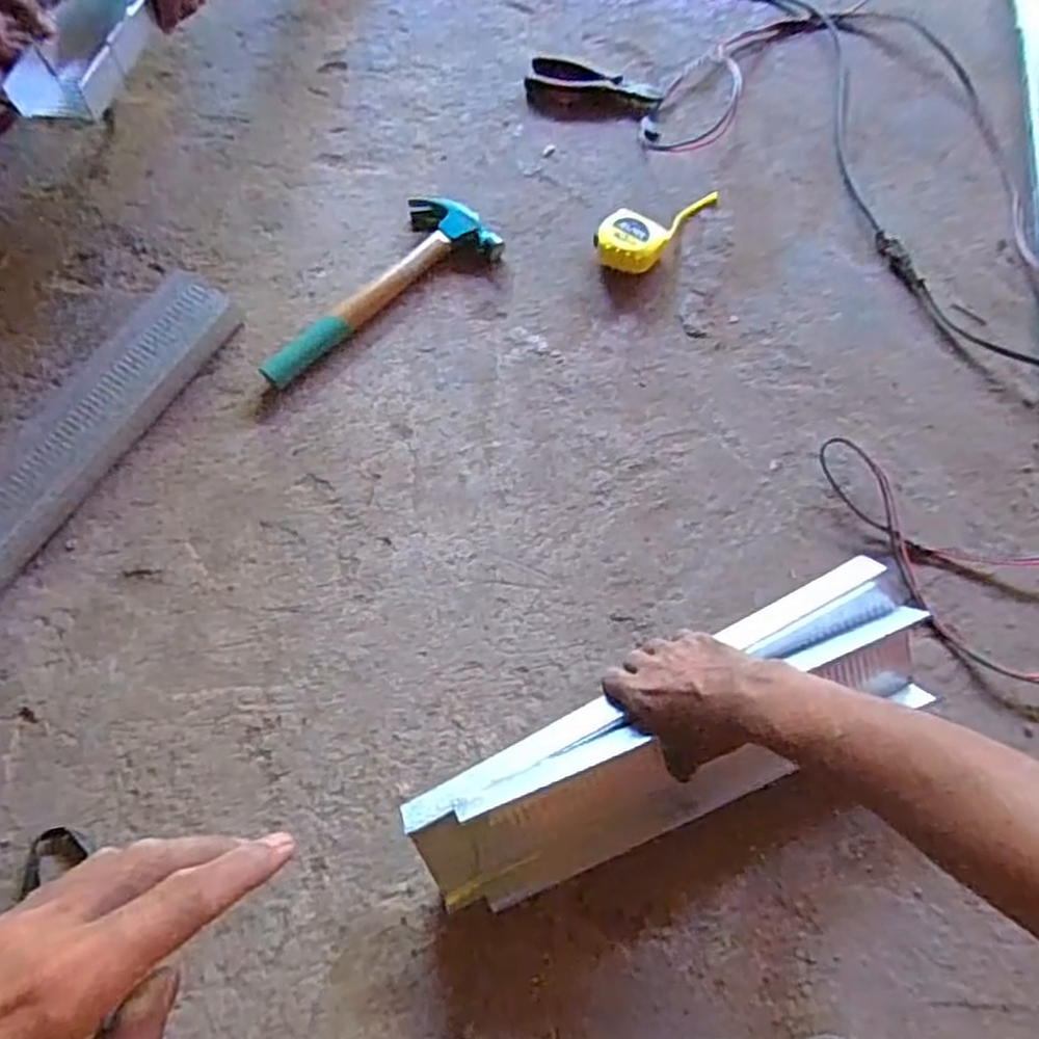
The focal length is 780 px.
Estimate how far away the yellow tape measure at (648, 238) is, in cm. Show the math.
Opposite edges: (599, 225), (717, 204)
Actual span across the line of sight ≈ 12.5 cm
Span in pixels = sqrt((717 - 599)^2 + (225 - 204)^2) = 120 px
Distance = focal length * actual span / span in pixels = 780 * 12.5 / 120 = 81.2 cm
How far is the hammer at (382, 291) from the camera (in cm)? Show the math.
Opposite edges: (259, 371), (494, 231)
Actual span across the line of sight ≈ 27.9 cm
Span in pixels = sqrt((494 - 259)^2 + (371 - 231)^2) = 274 px
Distance = focal length * actual span / span in pixels = 780 * 27.9 / 274 = 79.4 cm
